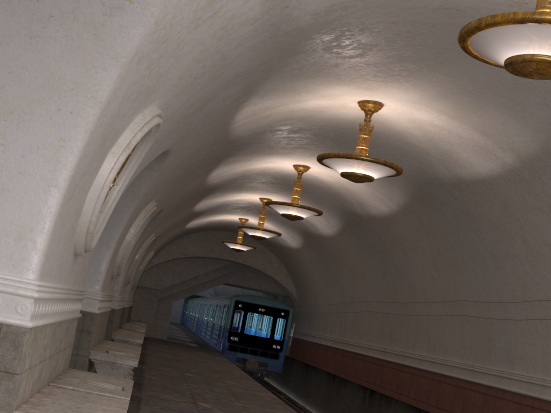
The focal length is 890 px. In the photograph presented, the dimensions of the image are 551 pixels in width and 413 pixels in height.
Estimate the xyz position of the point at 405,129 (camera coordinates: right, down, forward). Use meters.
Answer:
(1.61, -0.96, 11.40)

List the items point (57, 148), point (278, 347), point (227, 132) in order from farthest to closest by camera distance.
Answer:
point (278, 347)
point (227, 132)
point (57, 148)

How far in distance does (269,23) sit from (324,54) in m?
1.84

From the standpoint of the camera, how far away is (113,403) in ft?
19.4

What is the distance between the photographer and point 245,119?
1073 centimetres

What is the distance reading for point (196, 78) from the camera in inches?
273

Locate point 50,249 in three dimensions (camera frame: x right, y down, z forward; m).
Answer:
(-1.28, 0.24, 4.96)

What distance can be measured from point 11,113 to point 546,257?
7.93 meters

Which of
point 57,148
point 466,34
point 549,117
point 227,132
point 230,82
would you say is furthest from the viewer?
point 227,132

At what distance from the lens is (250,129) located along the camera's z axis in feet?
38.1

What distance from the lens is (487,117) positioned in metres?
9.77

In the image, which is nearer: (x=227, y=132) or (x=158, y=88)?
(x=158, y=88)

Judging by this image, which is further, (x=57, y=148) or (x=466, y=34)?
(x=466, y=34)

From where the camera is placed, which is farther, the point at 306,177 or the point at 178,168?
the point at 306,177

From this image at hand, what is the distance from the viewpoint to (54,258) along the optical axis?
5.25 m

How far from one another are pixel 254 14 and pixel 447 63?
3092mm

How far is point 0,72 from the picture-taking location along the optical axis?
4576mm

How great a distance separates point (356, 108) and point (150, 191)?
271 cm

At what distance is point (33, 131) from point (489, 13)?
419 centimetres

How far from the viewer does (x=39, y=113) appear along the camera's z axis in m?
4.68

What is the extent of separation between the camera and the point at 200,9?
515cm

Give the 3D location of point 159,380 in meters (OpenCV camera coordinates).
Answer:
(-1.89, 2.84, 14.24)

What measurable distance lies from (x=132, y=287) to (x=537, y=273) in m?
14.5
